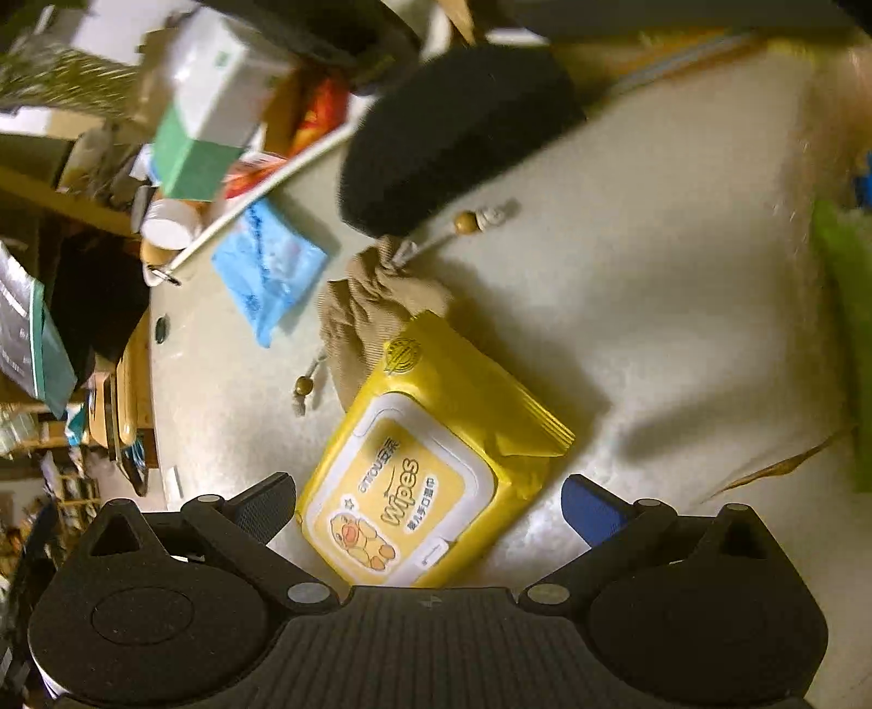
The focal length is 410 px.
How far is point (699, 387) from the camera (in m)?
0.142
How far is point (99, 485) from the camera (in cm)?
214.4
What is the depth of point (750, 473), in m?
0.128
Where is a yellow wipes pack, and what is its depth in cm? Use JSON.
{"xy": [443, 449], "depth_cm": 15.7}
